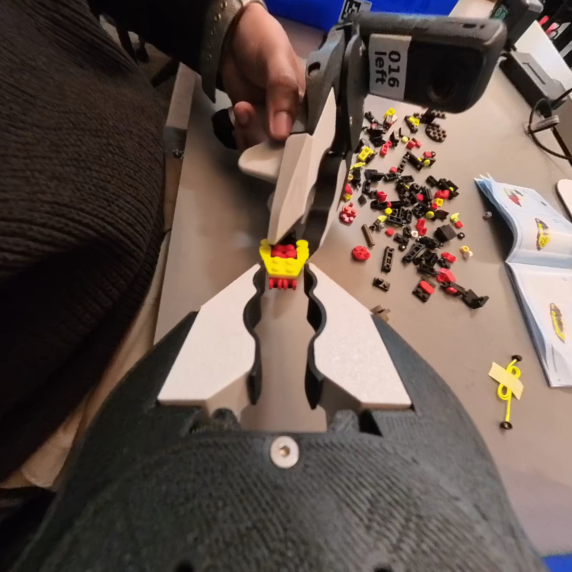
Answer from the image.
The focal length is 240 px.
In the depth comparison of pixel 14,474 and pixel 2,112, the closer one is pixel 2,112.
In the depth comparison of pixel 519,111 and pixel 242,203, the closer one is pixel 242,203.
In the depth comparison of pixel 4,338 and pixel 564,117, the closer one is pixel 4,338.
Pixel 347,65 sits 15cm from the camera.
